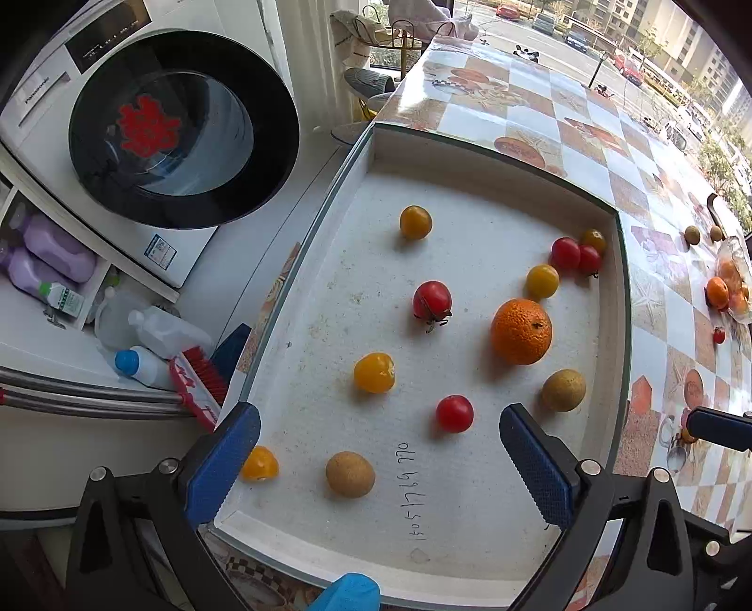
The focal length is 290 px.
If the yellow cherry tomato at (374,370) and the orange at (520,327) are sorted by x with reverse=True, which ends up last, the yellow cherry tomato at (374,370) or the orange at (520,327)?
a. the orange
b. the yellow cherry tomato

b.

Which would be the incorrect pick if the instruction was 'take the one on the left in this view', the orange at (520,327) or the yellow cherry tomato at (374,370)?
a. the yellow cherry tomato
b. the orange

b.

